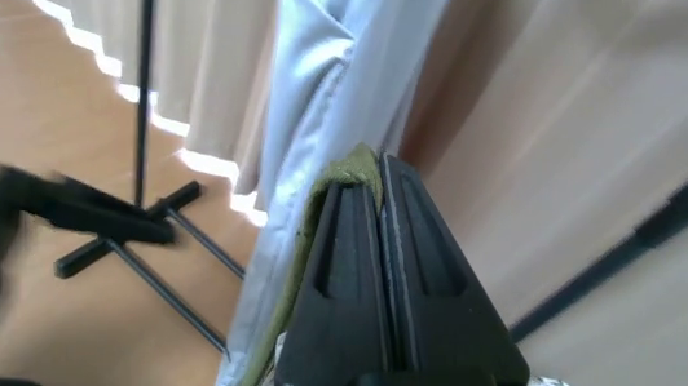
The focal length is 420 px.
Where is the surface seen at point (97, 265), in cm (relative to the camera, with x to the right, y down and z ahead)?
(-51.0, 15.0, 86.3)

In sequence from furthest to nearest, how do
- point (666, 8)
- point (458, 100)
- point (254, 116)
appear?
point (254, 116)
point (458, 100)
point (666, 8)

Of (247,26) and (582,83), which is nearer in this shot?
(582,83)

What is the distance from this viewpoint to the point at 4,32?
115.3cm

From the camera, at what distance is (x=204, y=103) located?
35.31 inches

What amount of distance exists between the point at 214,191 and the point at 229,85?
301 millimetres

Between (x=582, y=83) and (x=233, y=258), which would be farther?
(x=233, y=258)

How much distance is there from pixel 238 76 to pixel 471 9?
472mm

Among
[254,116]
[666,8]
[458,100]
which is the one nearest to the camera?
[666,8]

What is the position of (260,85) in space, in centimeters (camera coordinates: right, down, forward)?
(-17.1, -22.1, 85.5)

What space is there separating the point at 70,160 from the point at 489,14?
94.4cm

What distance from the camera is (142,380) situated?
779 mm

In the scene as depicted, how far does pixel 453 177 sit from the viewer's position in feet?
2.366

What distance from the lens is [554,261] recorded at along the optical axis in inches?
28.12

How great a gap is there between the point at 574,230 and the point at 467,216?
171mm

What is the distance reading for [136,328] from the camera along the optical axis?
0.819 m

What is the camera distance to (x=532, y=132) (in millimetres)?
616

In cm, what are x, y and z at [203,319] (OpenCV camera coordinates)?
(-29.0, 26.2, 86.8)

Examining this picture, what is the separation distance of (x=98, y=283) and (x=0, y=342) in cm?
17.7

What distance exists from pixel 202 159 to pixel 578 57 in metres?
0.827

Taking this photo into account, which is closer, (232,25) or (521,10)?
(521,10)

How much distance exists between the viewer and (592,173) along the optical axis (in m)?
0.603

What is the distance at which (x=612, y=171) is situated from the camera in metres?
0.587
